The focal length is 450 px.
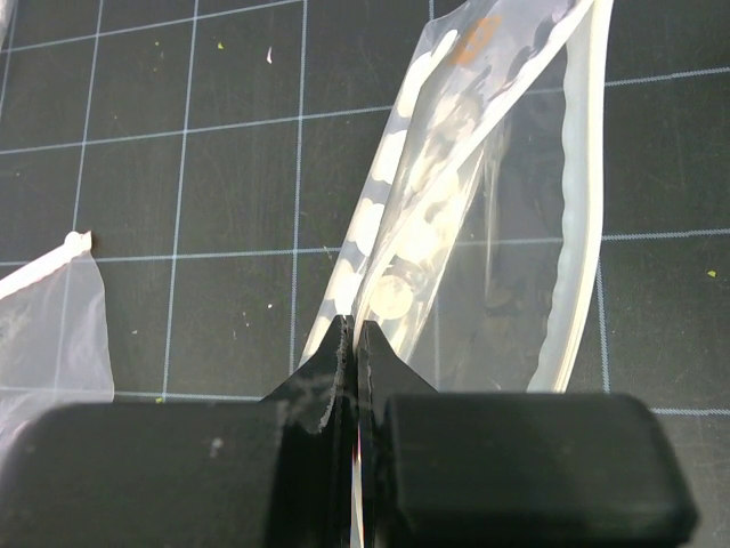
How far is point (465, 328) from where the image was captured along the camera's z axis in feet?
0.985

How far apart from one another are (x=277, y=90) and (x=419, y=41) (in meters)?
0.117

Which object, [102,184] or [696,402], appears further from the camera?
[102,184]

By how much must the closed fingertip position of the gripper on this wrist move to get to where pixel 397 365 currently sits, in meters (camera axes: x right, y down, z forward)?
(0.010, 0.002, -0.048)

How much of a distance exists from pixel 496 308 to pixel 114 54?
1.327ft

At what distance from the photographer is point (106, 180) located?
385mm

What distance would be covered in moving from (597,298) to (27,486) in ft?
0.995

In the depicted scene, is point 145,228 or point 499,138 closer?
point 499,138

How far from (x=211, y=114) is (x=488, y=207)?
23.9cm

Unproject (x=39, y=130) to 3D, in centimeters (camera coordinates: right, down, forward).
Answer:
(-30.5, -13.6, 41.3)

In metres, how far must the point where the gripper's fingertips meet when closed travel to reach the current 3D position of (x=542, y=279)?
0.189

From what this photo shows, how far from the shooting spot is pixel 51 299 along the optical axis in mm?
375

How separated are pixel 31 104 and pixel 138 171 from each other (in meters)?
0.150

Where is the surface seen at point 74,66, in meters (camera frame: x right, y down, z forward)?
(-0.273, -0.197, 0.415)

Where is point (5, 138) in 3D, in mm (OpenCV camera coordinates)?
(-343, -131, 421)

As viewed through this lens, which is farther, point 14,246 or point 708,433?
point 14,246

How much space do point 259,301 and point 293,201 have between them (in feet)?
0.263

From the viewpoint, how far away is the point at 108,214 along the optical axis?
0.379 m

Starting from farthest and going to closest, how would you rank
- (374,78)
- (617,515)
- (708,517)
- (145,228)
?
1. (145,228)
2. (374,78)
3. (708,517)
4. (617,515)

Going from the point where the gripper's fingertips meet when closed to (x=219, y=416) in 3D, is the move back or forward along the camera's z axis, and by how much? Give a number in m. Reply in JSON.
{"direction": "back", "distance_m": 0.116}

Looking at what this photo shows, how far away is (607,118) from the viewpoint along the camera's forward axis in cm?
29.8

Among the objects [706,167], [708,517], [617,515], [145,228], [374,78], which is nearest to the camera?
[617,515]

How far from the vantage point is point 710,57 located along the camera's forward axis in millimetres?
289

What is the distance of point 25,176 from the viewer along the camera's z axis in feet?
1.336

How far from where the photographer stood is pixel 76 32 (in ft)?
1.382

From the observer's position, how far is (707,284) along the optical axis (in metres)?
0.269

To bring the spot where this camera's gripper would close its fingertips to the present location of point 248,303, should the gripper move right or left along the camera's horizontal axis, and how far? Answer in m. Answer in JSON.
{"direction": "left", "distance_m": 0.085}
